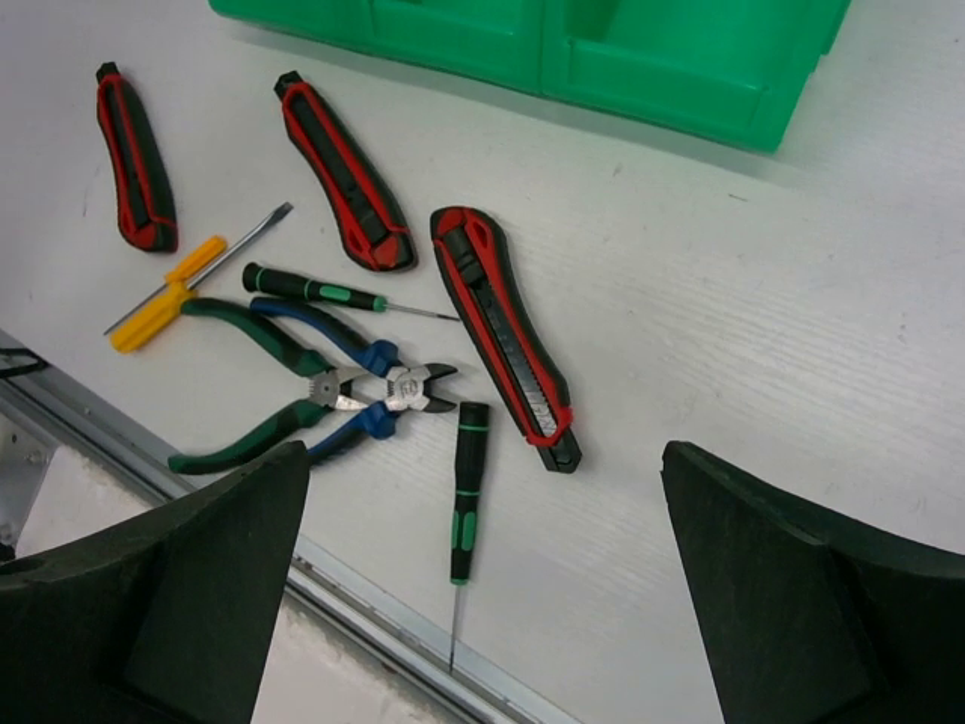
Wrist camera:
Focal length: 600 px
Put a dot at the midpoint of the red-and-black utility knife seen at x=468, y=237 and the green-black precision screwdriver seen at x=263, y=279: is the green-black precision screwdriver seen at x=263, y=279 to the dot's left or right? Left
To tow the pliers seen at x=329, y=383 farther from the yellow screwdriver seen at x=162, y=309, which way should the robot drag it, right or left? Right
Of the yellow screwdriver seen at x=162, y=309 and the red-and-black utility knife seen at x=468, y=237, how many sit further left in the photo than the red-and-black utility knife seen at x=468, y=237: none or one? One
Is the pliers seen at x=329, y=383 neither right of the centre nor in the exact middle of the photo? Yes
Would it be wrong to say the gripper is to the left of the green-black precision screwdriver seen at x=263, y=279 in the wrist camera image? Yes
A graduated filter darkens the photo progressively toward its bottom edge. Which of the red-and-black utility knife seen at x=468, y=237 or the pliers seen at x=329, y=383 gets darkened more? The pliers
